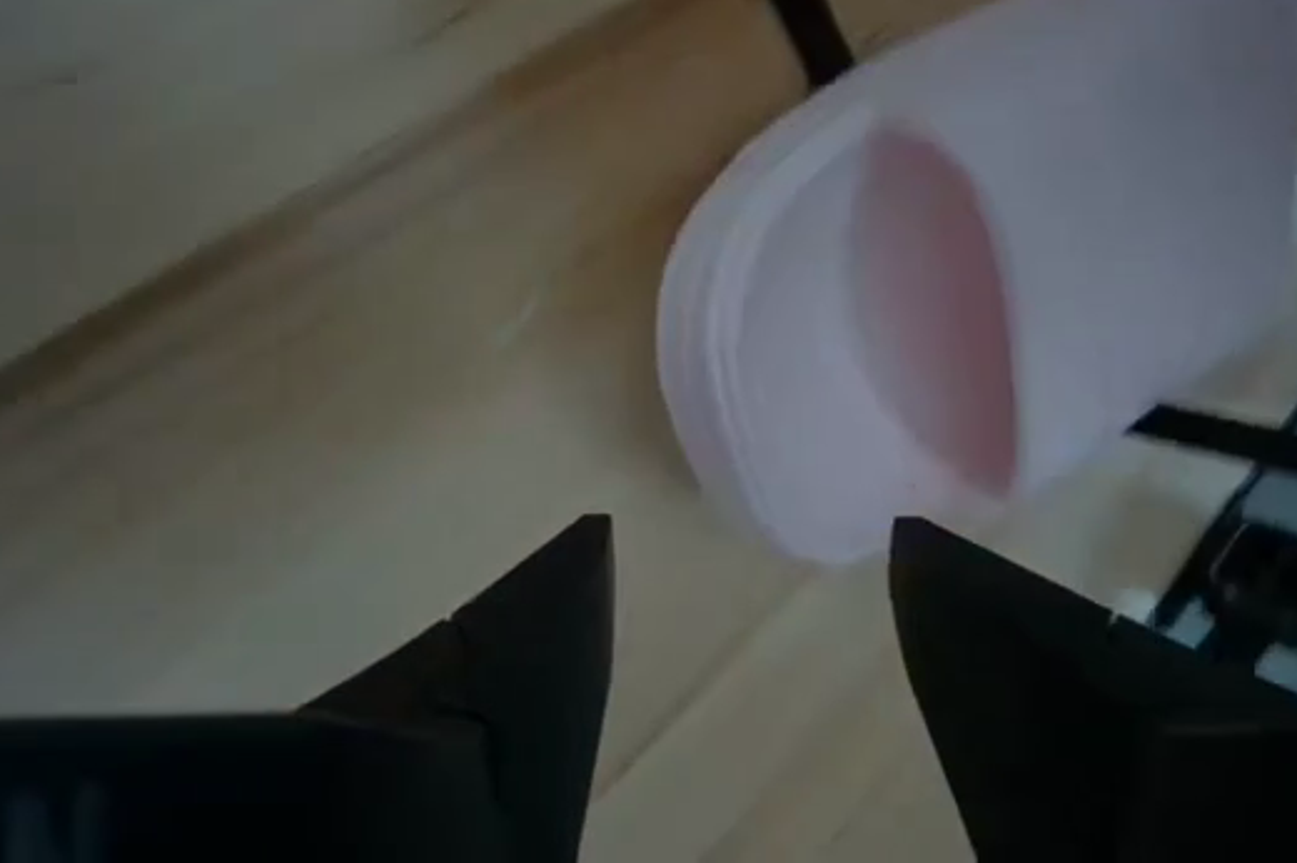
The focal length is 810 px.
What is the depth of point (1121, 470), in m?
0.322
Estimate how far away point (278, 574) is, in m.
0.129
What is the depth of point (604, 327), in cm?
15.4
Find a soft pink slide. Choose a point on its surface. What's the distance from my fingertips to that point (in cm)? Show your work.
Where the fingertips would meet: at (756, 563), depth ≈ 11.0 cm
Soft pink slide: at (1001, 243), depth ≈ 13.4 cm
Ahead = object depth - fingertip depth = 13.4 - 11.0 = 2.4 cm
Right of the fingertips ≈ 4.3 cm
Down from the fingertips ≈ -4.9 cm
Straight-line distance = sqrt(ahead^2 + right^2 + down^2) = sqrt(2.4^2 + 4.3^2 + (-4.9)^2) = 6.9 cm
